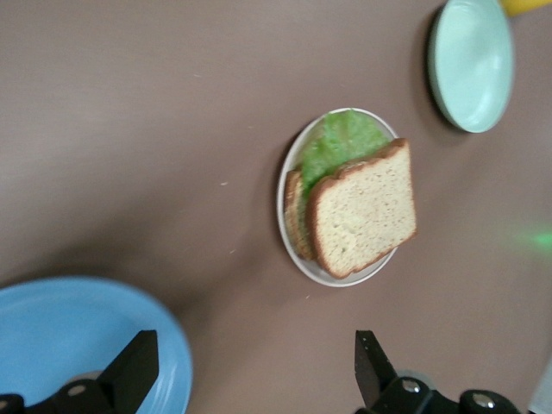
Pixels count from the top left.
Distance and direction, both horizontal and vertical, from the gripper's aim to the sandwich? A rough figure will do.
Correction is 8cm to the right and 5cm up.
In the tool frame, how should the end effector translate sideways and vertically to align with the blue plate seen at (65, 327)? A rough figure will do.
Go 15cm to the left and 4cm down.
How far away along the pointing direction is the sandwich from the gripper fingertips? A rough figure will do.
17cm from the fingertips.
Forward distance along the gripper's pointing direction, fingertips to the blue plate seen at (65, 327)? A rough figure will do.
Something like 9cm.
